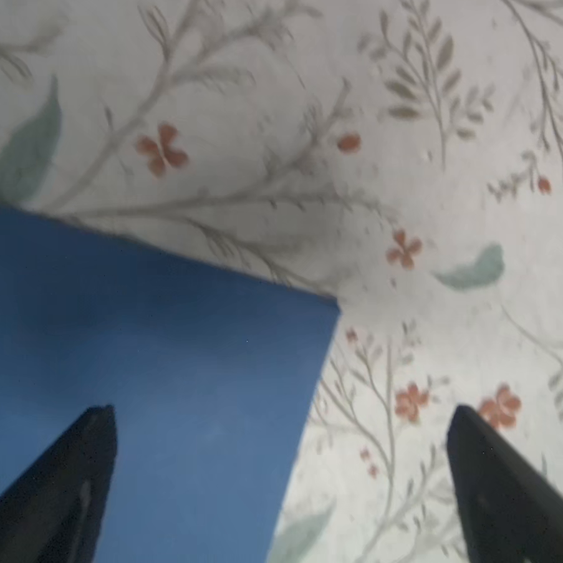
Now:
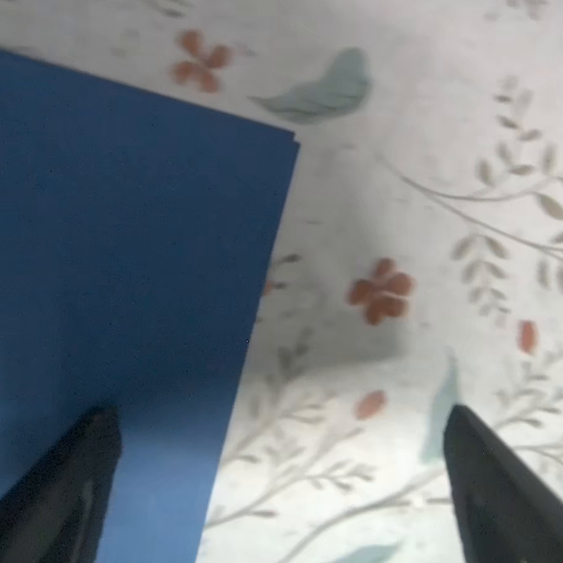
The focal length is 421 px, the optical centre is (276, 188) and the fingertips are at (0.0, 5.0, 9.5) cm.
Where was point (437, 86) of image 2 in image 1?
[544, 269]
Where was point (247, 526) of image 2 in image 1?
out of view
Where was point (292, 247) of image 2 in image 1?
[445, 373]
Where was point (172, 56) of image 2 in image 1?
[388, 245]
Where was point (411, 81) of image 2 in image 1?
[529, 266]
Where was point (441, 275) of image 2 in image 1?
[540, 398]
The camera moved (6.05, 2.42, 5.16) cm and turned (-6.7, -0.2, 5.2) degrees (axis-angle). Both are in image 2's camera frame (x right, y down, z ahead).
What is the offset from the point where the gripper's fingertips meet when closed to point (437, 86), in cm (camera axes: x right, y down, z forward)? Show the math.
In image 1: (544, 269)
Lens distortion: small
With the camera's turn undone = (544, 269) rotated by (6.7, 0.2, -5.2) degrees = (547, 195)
Shift in x = 547 − 437 = 110 px
Pixels from centre = 547 − 276 = 271 px
Depth = (focal length × move right − pixels from centre × move ahead) / shift = (421 × 6.05 − 271 × 5.16) / 110 = (2547.05 − 1398.36) / 110 = 1148.69 / 110 = 10.4 cm
Right of the camera = (x − centre x) × depth / focal length = (437 − 276) × 10.4 / 421 = 4.0 cm
Down from the camera = (y − centre y) × depth / focal length = (86 − 188) × 10.4 / 421 = -2.5 cm
Offset = (right, down, depth) − fingertips = (4.0, -2.5, 10.4) − (0.0, 5.0, 9.5) = (4.0, -7.5, 0.9) cm
Between the fingers? no
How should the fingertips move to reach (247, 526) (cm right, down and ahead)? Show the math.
In image 1: out of view, so can't triangulate
Depth by eye ≈ 10.9 cm
Right of the camera ≈ -0.7 cm
Down from the camera ≈ 8.2 cm
Offset = (right, down, depth) − fingertips = (-0.7, 8.2, 10.9) − (0.0, 5.0, 9.5) = (-0.7, 3.2, 1.4) cm
Between the fingers? no
